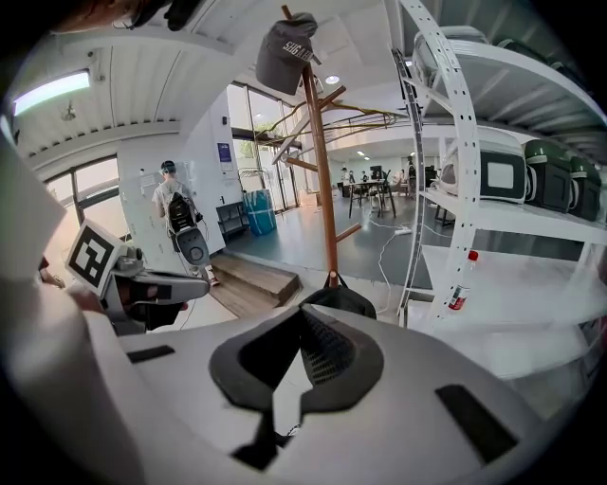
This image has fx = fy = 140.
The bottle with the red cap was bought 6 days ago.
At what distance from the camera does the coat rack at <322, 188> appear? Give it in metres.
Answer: around 0.38 meters
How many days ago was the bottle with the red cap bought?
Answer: 6 days
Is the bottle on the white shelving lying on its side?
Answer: No, it is upright
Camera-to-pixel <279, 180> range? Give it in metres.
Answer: around 4.49 meters
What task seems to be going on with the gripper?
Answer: Possibly handling items at a coat rack
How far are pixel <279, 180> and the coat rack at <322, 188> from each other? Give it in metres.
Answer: around 4.55 meters
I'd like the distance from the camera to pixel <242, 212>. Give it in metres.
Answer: around 3.23 meters
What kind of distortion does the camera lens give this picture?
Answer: It has a strong fisheye distortion, with curved lines and dark corners.
